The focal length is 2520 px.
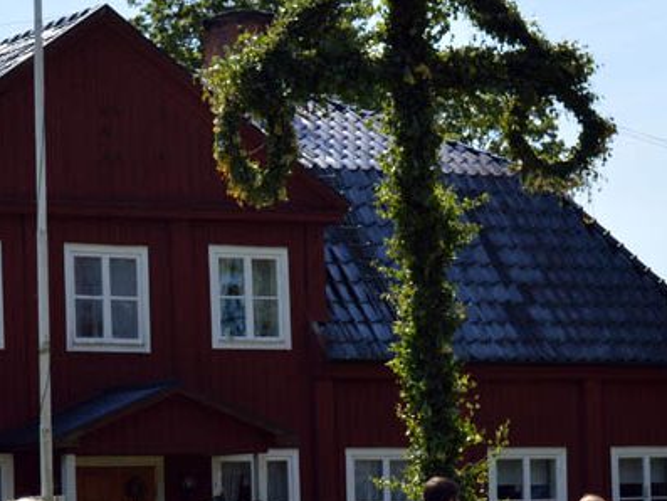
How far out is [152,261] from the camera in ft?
106

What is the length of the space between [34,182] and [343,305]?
5.09 metres

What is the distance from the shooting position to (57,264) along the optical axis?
3146 cm

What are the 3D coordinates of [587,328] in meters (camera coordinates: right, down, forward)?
(3.64, 1.12, 36.38)

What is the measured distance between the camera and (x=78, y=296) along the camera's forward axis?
104ft

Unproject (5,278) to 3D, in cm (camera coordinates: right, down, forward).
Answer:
(-405, 34, 3105)

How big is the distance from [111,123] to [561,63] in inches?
467

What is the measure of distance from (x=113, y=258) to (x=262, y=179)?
33.4 ft

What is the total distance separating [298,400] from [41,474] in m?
6.19

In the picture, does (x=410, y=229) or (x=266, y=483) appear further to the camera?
(x=266, y=483)

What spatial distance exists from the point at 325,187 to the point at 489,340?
11.3 feet

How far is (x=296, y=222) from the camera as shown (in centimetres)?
3340

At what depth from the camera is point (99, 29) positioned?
32.1 metres

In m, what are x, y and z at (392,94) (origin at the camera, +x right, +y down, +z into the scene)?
(0.46, -1.23, 20.09)

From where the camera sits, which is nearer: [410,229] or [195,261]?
[410,229]

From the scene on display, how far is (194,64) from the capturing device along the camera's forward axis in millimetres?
47480

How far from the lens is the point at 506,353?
1379 inches

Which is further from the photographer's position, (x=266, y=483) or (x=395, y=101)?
(x=266, y=483)

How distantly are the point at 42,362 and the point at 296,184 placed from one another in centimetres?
710

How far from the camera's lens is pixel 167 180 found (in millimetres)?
32288

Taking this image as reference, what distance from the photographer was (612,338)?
120 feet
